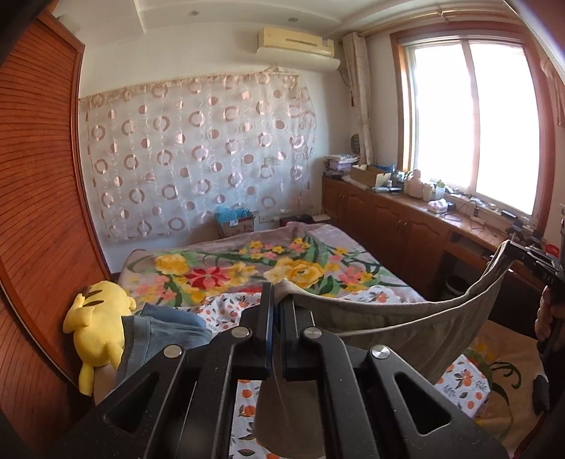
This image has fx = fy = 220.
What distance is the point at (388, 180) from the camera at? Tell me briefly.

Its depth is about 1.71 m.

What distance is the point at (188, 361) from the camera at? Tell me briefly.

Its depth is about 0.07 m.

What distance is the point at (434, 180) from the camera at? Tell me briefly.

Its depth is about 1.47 m.

